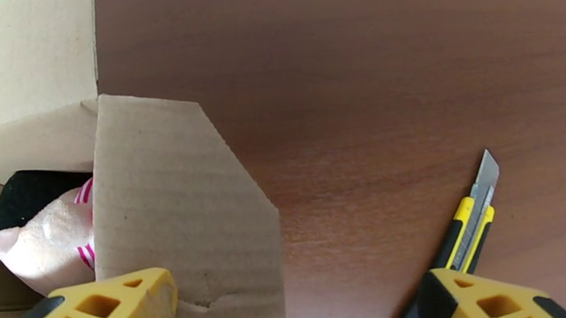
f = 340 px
From the tips of the fingers, how far forward along the approach axis is the yellow-and-black utility knife at (471, 232), in inches? 3.7 inches.
does the gripper need to shift right to line up with the yellow-and-black utility knife at (471, 232) Yes.
